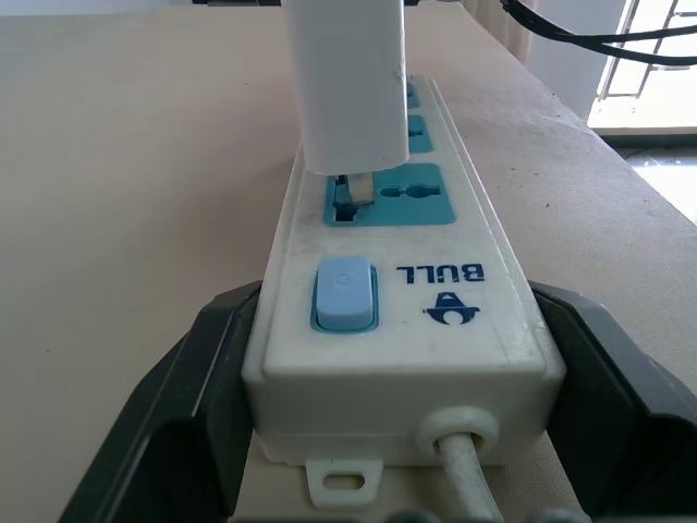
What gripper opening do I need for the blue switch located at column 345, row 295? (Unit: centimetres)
1.2 centimetres
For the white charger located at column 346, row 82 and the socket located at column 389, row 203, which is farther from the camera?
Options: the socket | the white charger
the socket
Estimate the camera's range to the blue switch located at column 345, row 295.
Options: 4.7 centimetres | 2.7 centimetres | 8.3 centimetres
8.3 centimetres
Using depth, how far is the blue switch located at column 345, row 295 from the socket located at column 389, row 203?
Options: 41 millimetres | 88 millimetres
41 millimetres
